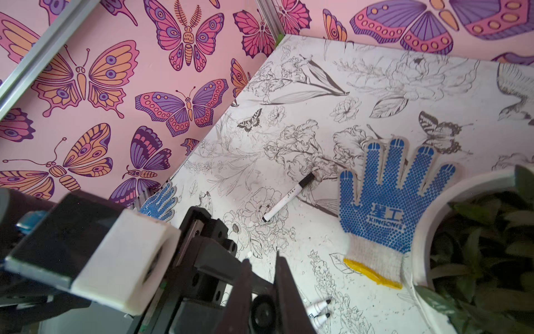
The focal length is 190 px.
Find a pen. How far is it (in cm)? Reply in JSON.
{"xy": [310, 176], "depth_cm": 37.8}
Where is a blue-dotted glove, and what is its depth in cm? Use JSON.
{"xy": [379, 218], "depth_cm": 29.9}
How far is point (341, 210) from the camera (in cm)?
32.6
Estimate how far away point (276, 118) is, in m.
0.51
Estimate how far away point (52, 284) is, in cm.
6.5
